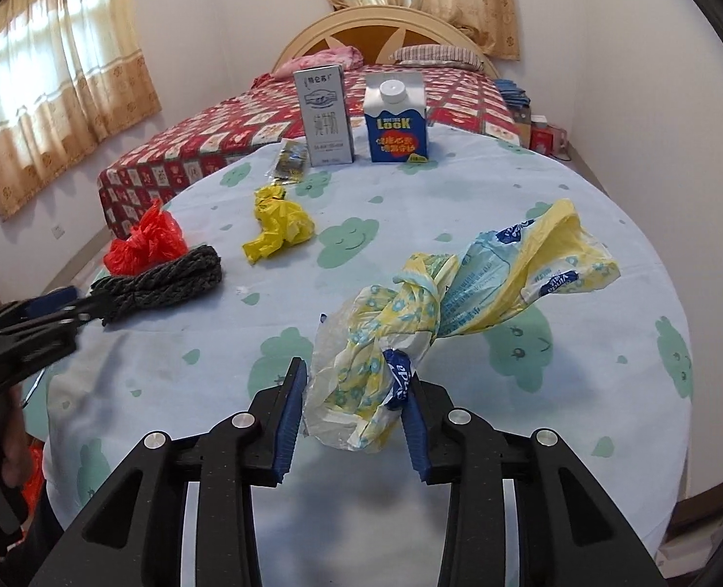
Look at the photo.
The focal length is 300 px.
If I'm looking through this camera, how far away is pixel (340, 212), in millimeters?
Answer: Approx. 276 mm.
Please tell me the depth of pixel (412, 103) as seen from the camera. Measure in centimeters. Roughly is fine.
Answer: Approx. 29 cm.
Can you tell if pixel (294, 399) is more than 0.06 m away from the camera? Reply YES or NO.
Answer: YES.
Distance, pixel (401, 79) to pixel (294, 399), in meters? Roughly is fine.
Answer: Approx. 0.35 m.
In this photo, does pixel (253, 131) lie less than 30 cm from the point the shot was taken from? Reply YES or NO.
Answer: NO.
